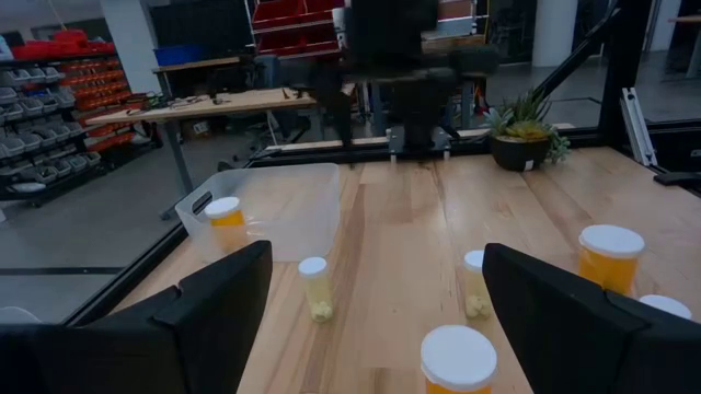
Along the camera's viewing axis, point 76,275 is 2.26 meters out.
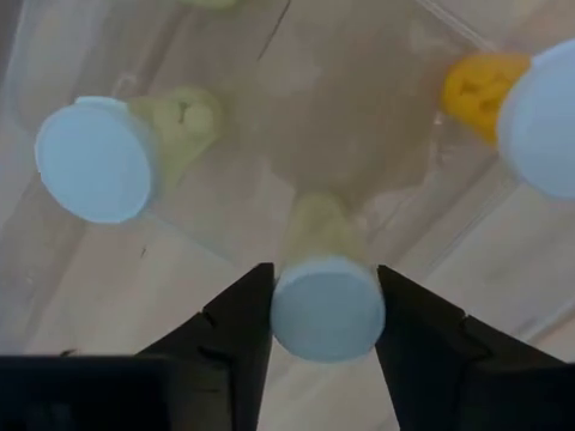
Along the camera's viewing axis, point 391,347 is 0.09 meters out.
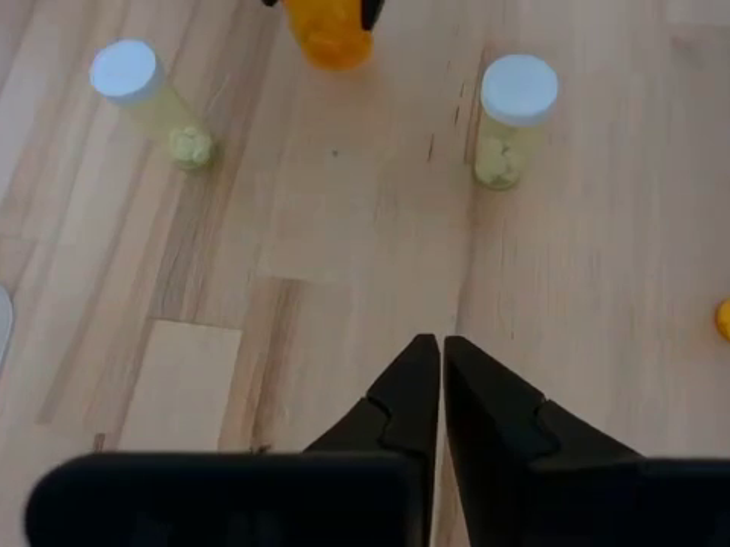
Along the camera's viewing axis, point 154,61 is 0.19 meters out.
